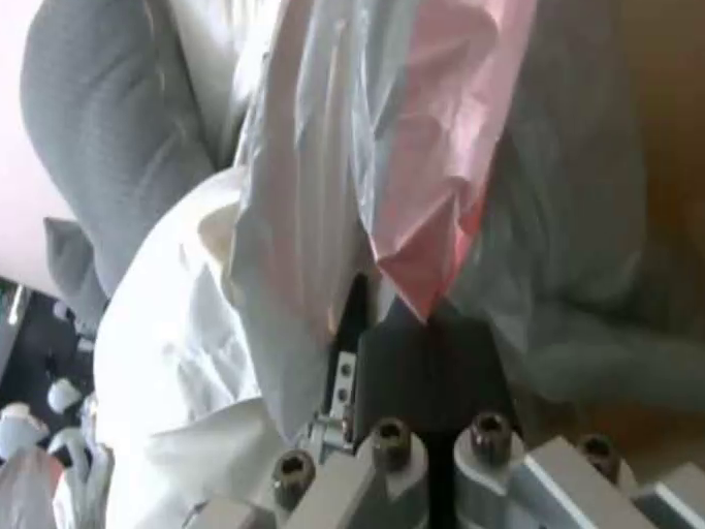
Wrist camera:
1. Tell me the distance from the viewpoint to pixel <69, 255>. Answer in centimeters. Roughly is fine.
Roughly 128 cm
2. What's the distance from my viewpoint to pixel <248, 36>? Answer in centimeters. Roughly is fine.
Roughly 67 cm
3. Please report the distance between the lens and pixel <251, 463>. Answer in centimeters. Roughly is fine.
Roughly 48 cm
